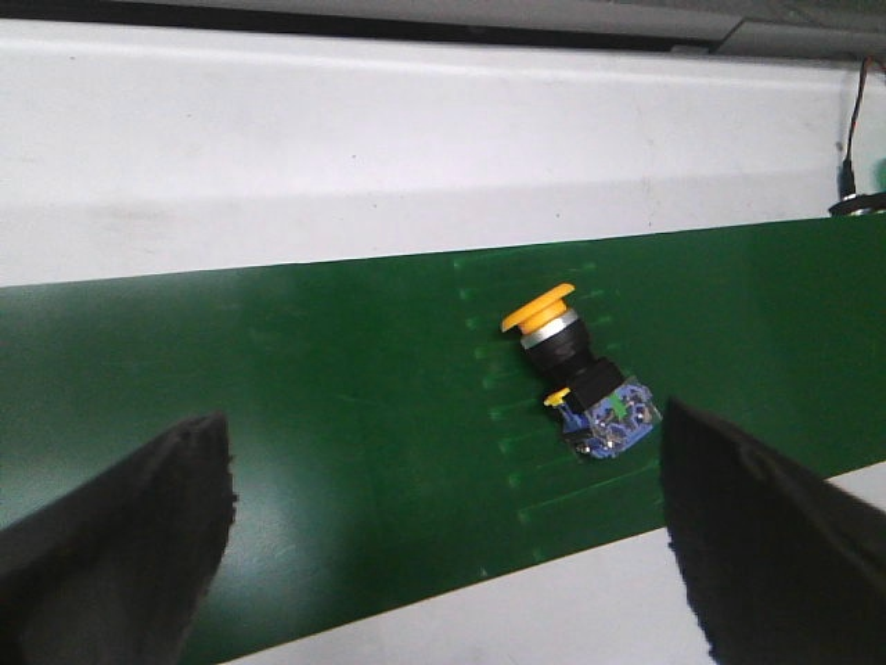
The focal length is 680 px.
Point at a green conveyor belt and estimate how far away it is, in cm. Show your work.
Position in the image: (404, 471)
Opposite edges: (433, 255), (460, 586)
Apparent size = √((460 − 433)² + (586 − 255)²) = 332 px
Physical size ≈ 14.7 cm
Depth = focal length × physical size / apparent size = 680 × 14.7 / 332 = 30.1 cm
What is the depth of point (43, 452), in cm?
24.7
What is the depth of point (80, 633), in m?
0.071
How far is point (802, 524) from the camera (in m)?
0.078
